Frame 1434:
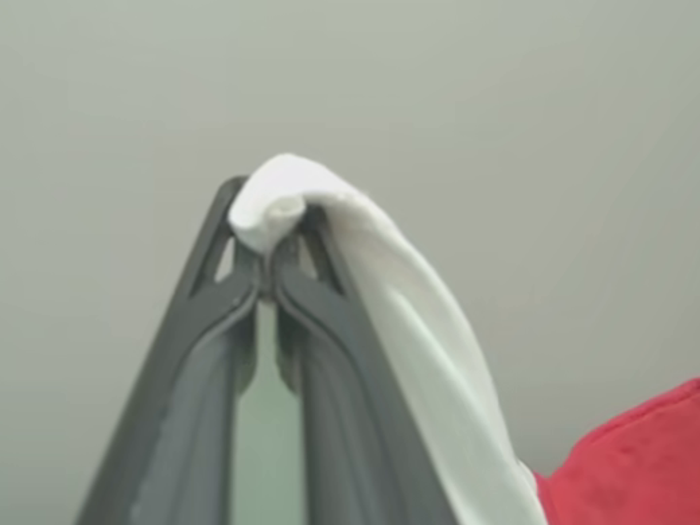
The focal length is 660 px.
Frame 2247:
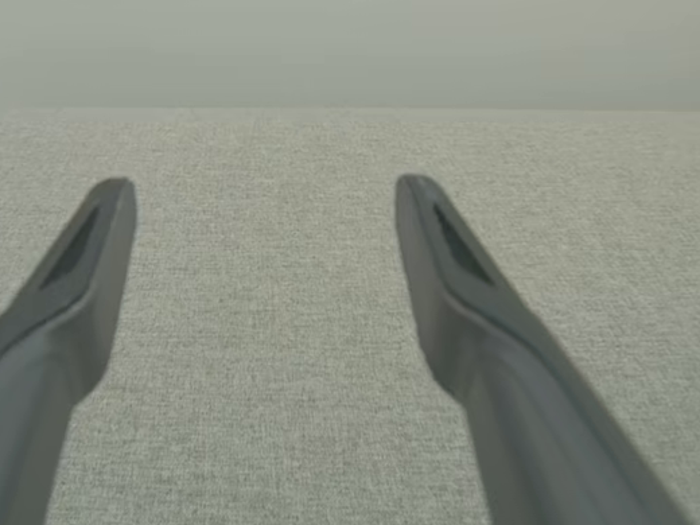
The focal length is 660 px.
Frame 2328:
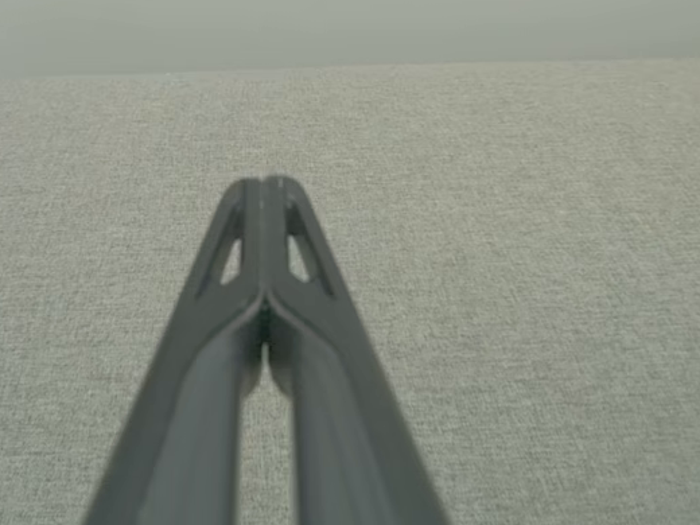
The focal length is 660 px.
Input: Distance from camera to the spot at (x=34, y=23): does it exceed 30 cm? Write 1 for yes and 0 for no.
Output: 1
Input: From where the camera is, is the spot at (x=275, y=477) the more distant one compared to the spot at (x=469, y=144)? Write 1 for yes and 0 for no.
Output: 0
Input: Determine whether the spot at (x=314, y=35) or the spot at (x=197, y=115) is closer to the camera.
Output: the spot at (x=197, y=115)
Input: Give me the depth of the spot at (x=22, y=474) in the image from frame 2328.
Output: 22.5 cm
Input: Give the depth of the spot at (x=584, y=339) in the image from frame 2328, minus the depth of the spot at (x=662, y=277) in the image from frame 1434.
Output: -44.2 cm
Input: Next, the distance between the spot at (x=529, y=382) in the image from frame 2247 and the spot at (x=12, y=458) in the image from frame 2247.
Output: 5.4 cm
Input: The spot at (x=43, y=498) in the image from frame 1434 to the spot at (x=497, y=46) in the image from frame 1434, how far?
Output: 56.8 cm
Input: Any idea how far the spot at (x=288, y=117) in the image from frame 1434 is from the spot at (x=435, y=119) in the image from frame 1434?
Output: 13.2 cm
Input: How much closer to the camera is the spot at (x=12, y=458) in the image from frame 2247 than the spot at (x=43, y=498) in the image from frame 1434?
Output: 52.5 cm
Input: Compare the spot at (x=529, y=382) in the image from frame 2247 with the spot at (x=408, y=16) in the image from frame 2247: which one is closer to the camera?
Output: the spot at (x=529, y=382) in the image from frame 2247
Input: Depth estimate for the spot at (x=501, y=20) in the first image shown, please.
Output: 56.3 cm
